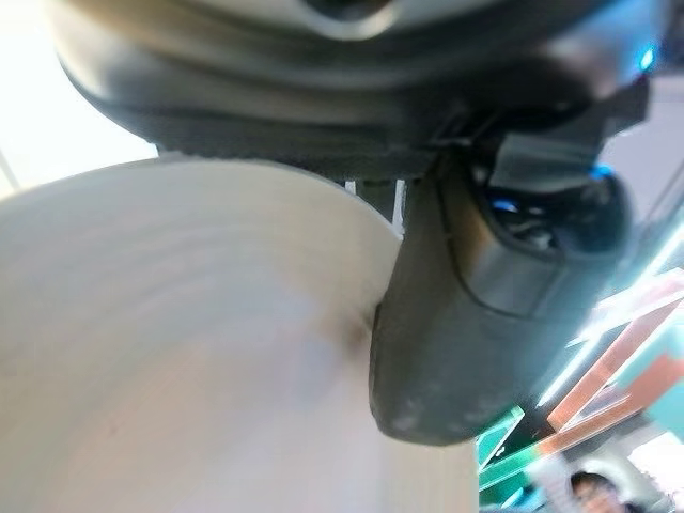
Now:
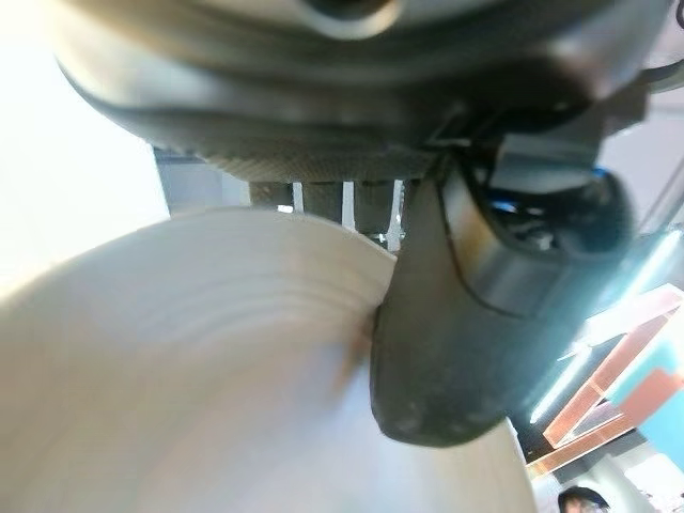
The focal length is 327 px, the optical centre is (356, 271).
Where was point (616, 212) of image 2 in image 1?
on the gripper
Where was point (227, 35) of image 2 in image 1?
on the gripper
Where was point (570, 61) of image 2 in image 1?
on the gripper
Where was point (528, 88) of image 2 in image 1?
on the gripper
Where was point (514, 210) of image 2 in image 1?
on the gripper
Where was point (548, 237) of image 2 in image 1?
on the gripper
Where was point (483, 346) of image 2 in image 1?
on the gripper
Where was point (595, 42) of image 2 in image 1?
on the gripper
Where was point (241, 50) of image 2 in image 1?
on the gripper
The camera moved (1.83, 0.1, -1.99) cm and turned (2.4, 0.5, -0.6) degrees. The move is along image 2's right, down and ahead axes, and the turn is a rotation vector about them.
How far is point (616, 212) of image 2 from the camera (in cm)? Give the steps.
Same point in image 1: it moves with the camera, so can't triangulate
Depth by eye ≈ 4.7 cm
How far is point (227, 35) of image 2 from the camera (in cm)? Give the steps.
Same point in image 1: it moves with the camera, so can't triangulate
Depth by eye ≈ 4.0 cm
